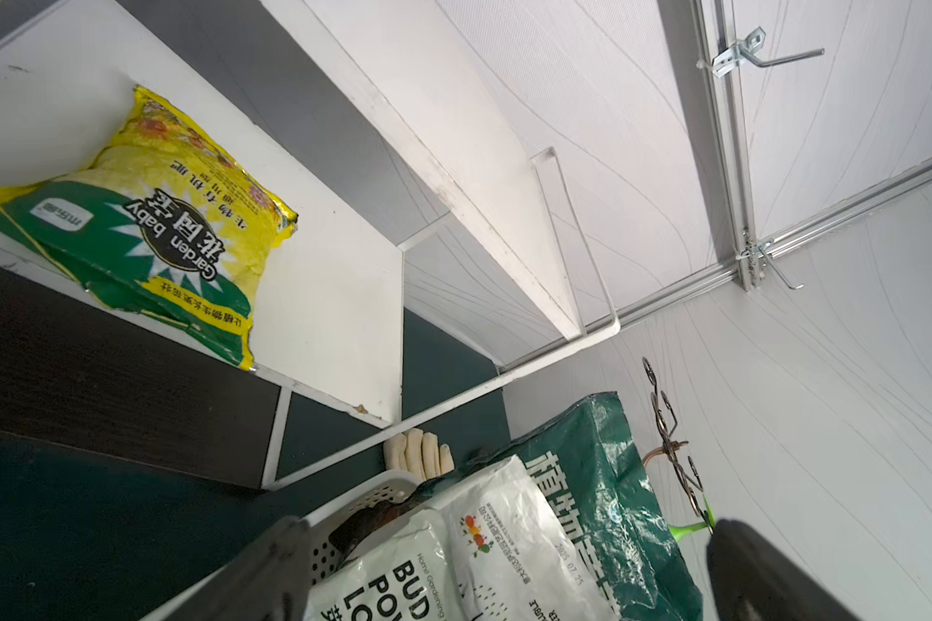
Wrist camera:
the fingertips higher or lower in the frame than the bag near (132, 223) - lower
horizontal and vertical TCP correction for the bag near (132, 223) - left 17.3 cm and up 3.3 cm
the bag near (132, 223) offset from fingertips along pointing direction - 12.5 cm
